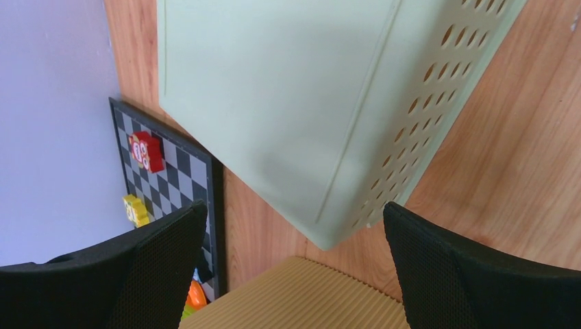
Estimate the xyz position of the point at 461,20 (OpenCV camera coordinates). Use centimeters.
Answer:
(6.3, -5.5, 11.0)

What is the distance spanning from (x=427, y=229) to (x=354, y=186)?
0.042 m

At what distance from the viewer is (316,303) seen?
0.788ft

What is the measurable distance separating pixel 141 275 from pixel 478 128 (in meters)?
0.179

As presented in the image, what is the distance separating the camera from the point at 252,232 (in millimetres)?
365

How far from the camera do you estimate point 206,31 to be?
0.579ft

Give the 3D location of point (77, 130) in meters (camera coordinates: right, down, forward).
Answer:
(-0.378, -0.064, 0.507)

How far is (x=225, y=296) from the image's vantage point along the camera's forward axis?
264 millimetres

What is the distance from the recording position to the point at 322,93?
5.22 inches

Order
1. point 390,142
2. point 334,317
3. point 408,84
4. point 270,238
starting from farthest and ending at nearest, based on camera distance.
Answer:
point 270,238, point 334,317, point 390,142, point 408,84

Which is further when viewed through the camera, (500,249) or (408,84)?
(500,249)

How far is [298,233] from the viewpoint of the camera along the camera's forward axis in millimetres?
305

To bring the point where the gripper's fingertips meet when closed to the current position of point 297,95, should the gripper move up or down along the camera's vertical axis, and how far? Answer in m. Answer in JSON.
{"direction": "up", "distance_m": 0.053}

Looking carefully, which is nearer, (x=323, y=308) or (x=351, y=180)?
(x=351, y=180)

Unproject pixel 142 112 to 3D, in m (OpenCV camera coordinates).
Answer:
(-0.252, -0.091, 0.482)

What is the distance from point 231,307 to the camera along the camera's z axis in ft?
0.799

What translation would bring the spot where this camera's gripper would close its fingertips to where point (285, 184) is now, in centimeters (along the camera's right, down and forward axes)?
(-0.5, -0.9, 1.8)

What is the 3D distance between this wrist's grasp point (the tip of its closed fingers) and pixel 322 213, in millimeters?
17

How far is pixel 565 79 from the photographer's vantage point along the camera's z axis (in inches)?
5.42

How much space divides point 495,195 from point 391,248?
8.4 centimetres

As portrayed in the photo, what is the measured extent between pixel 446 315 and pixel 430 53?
8.8cm

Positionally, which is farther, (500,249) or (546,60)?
(500,249)

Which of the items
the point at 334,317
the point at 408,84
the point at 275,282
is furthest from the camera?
the point at 275,282

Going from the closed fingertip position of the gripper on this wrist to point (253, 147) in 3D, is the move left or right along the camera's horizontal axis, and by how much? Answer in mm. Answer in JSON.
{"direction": "left", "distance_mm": 25}

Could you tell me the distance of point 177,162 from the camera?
0.403m

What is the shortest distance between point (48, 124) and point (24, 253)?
0.236 m

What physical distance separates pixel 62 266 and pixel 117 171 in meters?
0.602
